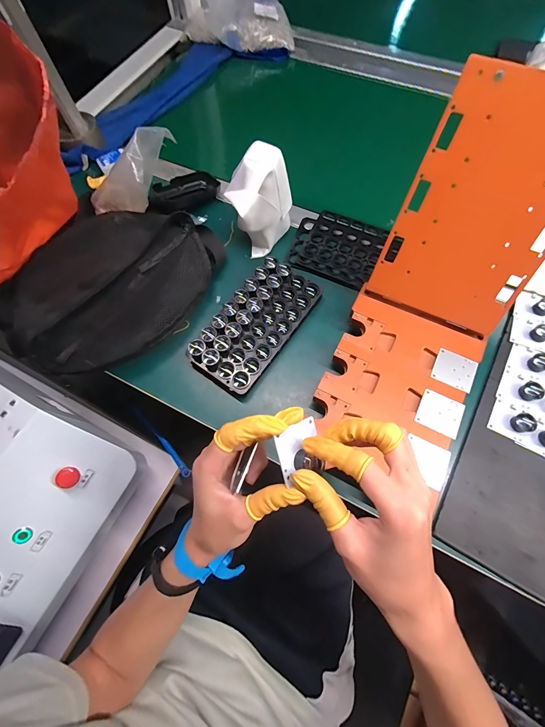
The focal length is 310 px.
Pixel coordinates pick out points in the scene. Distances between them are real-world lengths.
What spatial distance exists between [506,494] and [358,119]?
936 mm

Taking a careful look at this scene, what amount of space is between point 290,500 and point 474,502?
25.4 centimetres

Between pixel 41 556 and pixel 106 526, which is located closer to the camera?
pixel 41 556

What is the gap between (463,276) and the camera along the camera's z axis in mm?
365

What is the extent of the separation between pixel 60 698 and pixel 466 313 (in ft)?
1.834

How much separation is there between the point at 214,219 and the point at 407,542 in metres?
0.519

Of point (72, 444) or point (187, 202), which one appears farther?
point (187, 202)

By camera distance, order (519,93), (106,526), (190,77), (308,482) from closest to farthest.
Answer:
(308,482)
(519,93)
(106,526)
(190,77)

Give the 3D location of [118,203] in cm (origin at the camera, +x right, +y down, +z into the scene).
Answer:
(-25.4, -26.4, 50.8)

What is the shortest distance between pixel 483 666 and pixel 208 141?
1624 mm

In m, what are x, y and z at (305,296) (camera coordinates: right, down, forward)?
(0.048, -0.095, 0.441)

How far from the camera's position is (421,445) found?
0.346 m

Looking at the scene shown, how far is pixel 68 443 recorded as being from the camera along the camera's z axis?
44.3 centimetres

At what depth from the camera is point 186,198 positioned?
525 millimetres

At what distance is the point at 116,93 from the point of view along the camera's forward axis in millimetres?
664

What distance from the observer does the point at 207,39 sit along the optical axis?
71.5 centimetres

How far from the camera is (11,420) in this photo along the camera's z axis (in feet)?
1.385

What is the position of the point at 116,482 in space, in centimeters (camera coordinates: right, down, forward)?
(-24.5, 18.7, 48.5)

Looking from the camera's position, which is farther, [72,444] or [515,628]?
[515,628]

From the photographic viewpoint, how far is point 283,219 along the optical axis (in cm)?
46.7

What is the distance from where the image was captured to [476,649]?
0.707 m

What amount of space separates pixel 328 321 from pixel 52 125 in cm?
42.4

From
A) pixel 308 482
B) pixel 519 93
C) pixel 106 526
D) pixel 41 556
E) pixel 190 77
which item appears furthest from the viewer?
pixel 190 77
